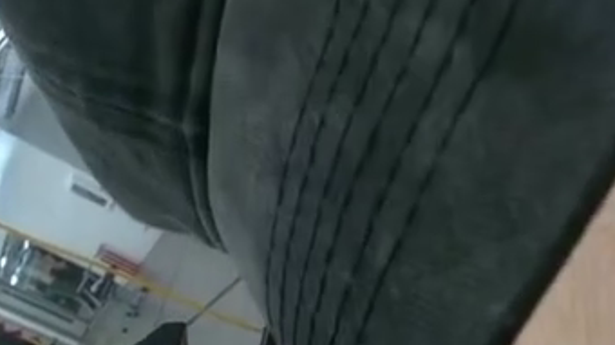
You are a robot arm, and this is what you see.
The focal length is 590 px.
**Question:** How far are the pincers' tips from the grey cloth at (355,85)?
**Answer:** My estimate: 5.1 centimeters.

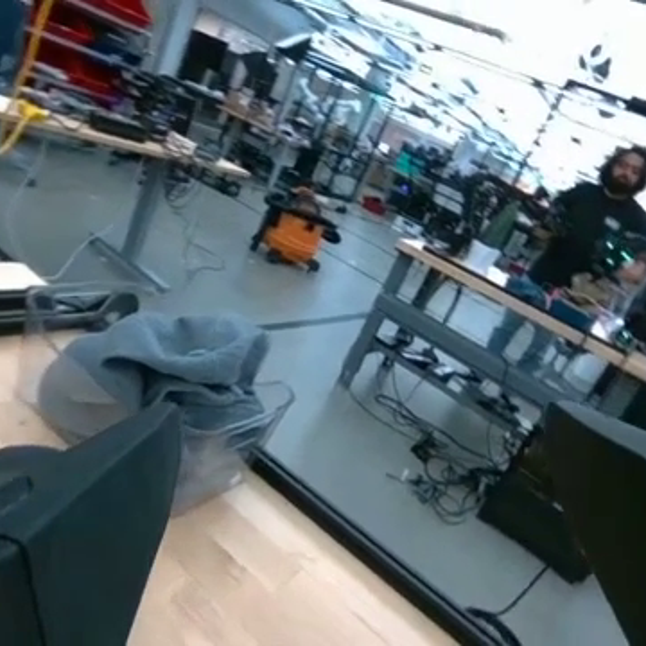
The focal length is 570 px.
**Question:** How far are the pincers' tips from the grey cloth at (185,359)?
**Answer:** My estimate: 37.7 centimeters.

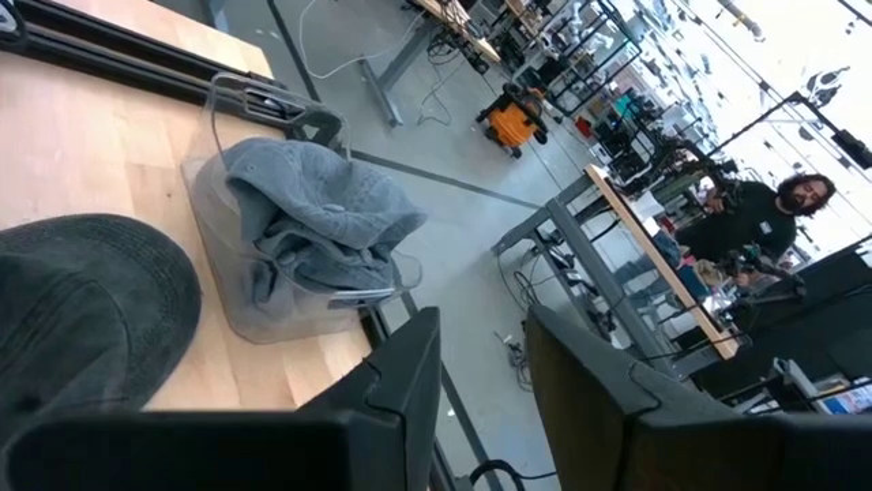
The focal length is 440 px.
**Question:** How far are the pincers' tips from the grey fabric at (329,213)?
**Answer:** My estimate: 24.9 centimeters.

